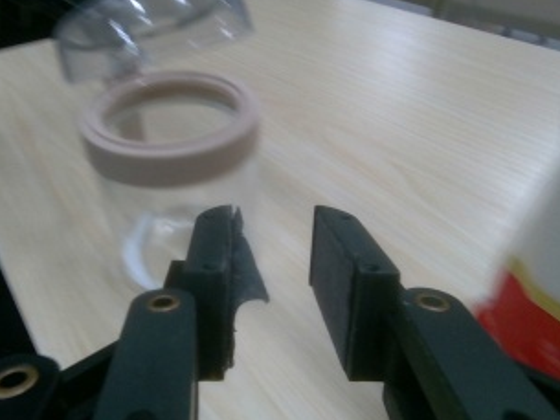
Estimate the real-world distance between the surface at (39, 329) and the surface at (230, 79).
About 15.4 cm.

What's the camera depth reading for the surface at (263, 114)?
The depth is 35.9 cm.

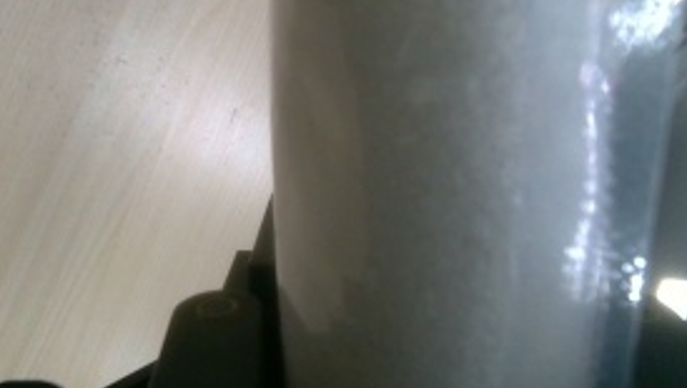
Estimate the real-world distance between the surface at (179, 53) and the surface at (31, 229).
About 11.1 cm.

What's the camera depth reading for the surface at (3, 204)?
The depth is 20.7 cm.

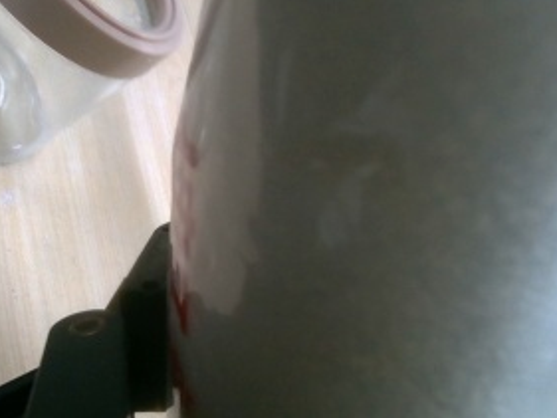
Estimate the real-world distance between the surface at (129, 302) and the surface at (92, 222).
About 14.5 cm.

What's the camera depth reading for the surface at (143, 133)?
The depth is 27.1 cm.

